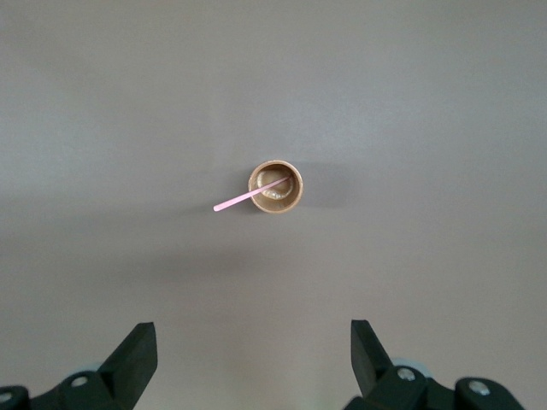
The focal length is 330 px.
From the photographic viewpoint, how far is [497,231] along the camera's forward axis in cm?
62.1

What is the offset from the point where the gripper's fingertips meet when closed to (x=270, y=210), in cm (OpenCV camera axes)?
(0.3, -5.3, 36.8)

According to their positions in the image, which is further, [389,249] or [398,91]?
[389,249]

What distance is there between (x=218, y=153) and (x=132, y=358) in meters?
0.507

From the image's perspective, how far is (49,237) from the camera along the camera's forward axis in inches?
24.91

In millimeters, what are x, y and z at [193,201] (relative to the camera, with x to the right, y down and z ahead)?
(-154, -10, 619)

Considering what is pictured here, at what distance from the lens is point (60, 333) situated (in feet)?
2.172

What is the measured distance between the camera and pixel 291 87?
58.8 centimetres

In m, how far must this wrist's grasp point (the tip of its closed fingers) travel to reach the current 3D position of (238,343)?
0.546

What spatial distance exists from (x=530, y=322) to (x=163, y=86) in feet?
2.735

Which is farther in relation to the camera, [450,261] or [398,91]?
[450,261]

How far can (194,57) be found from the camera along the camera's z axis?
0.582 m

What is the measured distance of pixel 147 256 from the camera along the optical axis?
63.6 cm

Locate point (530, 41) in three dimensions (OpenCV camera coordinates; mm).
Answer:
(443, -287, 571)

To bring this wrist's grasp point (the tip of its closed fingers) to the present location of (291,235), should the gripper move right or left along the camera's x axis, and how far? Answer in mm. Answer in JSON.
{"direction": "right", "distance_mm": 41}

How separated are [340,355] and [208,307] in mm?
281

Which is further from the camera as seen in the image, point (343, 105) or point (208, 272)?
point (208, 272)

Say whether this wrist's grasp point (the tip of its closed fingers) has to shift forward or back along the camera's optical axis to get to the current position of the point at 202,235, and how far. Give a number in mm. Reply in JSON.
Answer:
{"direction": "forward", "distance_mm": 465}

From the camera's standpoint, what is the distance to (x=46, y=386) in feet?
2.232

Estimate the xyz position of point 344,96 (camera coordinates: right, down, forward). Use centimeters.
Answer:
(12.2, -19.7, 58.9)

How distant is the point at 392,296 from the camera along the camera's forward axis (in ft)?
2.108

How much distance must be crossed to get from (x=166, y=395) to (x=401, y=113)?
72.5 centimetres

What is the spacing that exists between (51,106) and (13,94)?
2.80 inches

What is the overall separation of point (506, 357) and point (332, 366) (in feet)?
1.148

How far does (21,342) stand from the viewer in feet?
2.185
